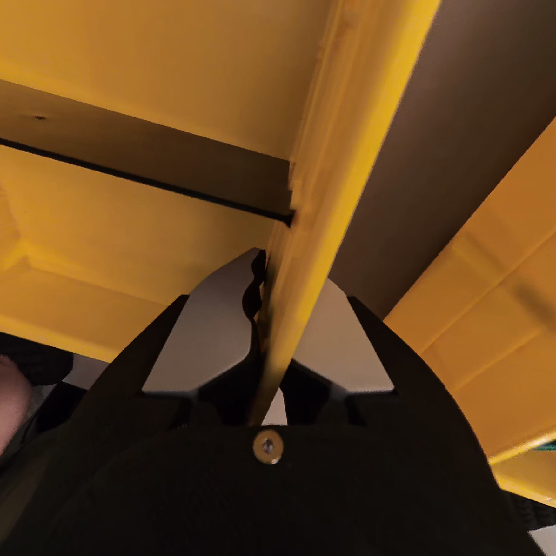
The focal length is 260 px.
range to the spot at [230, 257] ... 0.17 m.
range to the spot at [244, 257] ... 0.12 m.
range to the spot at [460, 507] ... 0.05 m.
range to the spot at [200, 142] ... 0.12 m.
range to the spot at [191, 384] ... 0.07 m.
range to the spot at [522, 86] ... 0.11 m.
